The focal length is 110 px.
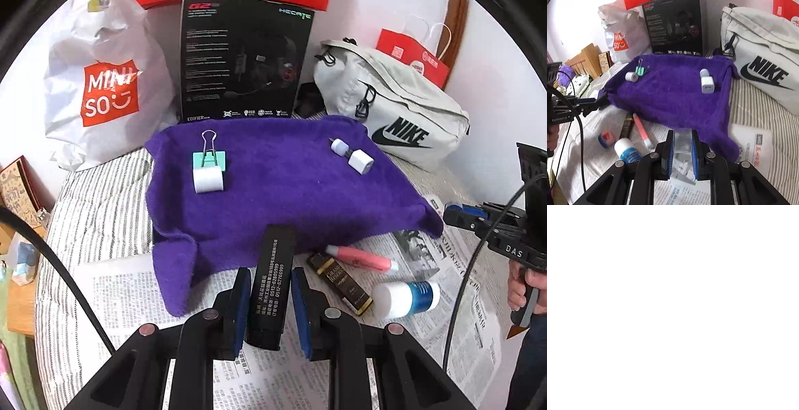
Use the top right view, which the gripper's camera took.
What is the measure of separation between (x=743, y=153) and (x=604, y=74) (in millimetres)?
588

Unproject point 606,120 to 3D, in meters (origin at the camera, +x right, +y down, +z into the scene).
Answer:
(-0.176, 0.046, 0.258)

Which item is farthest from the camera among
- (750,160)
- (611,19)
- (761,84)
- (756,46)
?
(611,19)

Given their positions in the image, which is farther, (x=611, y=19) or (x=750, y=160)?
(x=611, y=19)

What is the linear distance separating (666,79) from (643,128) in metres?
0.16

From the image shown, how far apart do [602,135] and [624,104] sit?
0.08 meters

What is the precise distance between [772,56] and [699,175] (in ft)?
0.82

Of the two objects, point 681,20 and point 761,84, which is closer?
point 761,84

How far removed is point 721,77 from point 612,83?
0.32m

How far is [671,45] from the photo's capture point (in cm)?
38.2

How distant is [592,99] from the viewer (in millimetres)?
220

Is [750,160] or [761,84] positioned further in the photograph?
[761,84]

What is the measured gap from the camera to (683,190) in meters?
0.13

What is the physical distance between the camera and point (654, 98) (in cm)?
26.8

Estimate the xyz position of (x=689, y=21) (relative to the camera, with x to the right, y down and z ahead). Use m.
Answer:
(0.045, -0.253, 0.287)

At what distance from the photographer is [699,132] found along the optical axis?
166 mm

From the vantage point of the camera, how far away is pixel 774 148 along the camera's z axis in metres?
0.13

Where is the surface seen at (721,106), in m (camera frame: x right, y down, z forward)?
(0.081, 0.007, 0.180)

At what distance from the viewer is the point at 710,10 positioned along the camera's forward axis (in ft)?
0.96

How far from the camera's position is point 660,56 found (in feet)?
1.17

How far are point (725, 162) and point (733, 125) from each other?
0.14 metres

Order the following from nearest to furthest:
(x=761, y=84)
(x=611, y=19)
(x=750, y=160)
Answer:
(x=750, y=160) < (x=761, y=84) < (x=611, y=19)

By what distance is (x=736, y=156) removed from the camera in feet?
0.43
